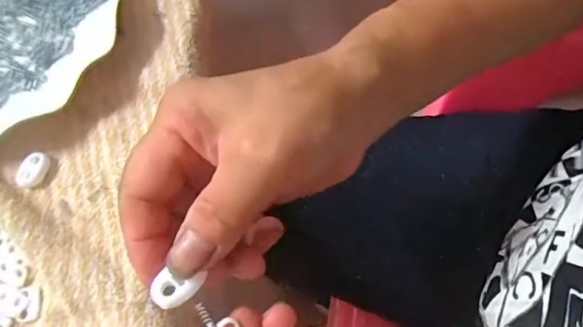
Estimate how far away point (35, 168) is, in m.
0.291
